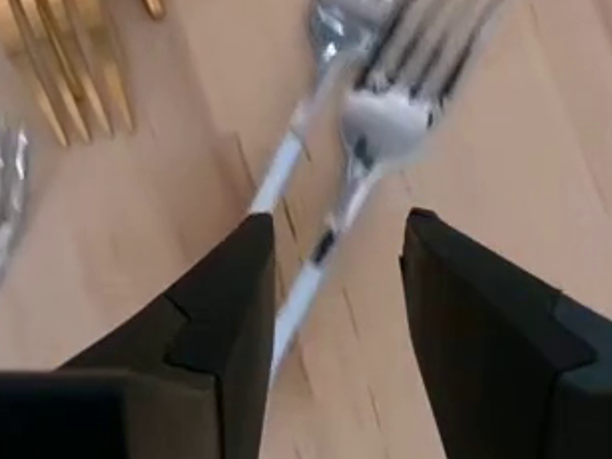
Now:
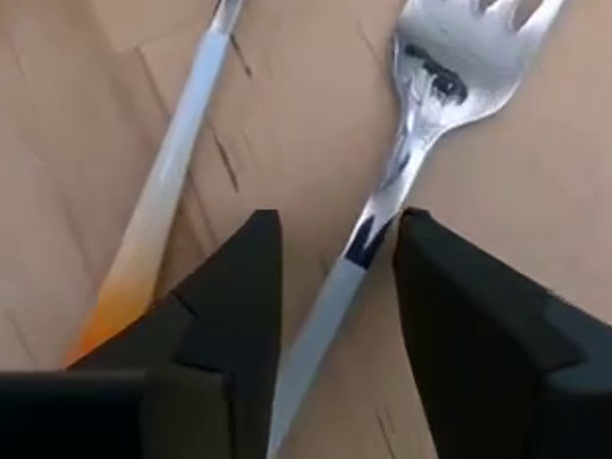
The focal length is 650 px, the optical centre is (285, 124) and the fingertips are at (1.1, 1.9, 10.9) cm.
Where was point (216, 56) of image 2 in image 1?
[289, 144]
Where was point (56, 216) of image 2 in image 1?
[174, 243]
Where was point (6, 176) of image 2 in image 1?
[142, 213]
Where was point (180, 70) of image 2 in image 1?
[263, 151]
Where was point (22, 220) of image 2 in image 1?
[151, 243]
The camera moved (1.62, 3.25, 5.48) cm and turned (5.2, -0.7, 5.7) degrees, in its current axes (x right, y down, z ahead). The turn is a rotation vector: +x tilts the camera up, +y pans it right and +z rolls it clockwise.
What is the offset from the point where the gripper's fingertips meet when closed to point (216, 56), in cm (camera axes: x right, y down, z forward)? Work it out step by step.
Same point in image 1: (289, 144)
Lens distortion: small
Corrected for the turn = (289, 144) rotated by (-5.2, 0.7, -5.7) degrees = (302, 202)
Disparity in y = 202 − 56 = 146 px
Pixels from centre = 202 − 124 = 78 px
Depth = (focal length × move down − pixels from centre × move ahead) / disparity = (650 × 3.25 − 78 × 5.48) / 146 = (2112.5 − 427.44) / 146 = 1685.06 / 146 = 11.5 cm
Right of the camera = (x − centre x) × depth / focal length = (216 − 285) × 11.5 / 650 = -1.2 cm
Down from the camera = (y − centre y) × depth / focal length = (56 − 124) × 11.5 / 650 = -1.2 cm
From the fingertips = (right, down, depth) − fingertips = (-1.2, -1.2, 11.5) − (1.1, 1.9, 10.9) = (-2.3, -3.1, 0.6) cm
Between the fingers? no
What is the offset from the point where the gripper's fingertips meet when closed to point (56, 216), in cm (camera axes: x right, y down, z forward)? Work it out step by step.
Same point in image 1: (174, 243)
Lens distortion: small
Corrected for the turn = (174, 243) rotated by (-5.2, 0.7, -5.7) degrees = (195, 315)
Disparity in x = 195 − 56 = 139 px
Pixels from centre = 195 − 285 = -90 px
Depth = (focal length × move right − pixels from centre × move ahead) / disparity = (650 × 1.62 − (-90) × 5.48) / 139 = (1053 − (-493.2)) / 139 = 1546.2 / 139 = 11.1 cm
Right of the camera = (x − centre x) × depth / focal length = (56 − 285) × 11.1 / 650 = -3.9 cm
Down from the camera = (y − centre y) × depth / focal length = (216 − 124) × 11.1 / 650 = 1.6 cm
From the fingertips = (right, down, depth) − fingertips = (-3.9, 1.6, 11.1) − (1.1, 1.9, 10.9) = (-5.0, -0.3, 0.2) cm
Between the fingers? maybe
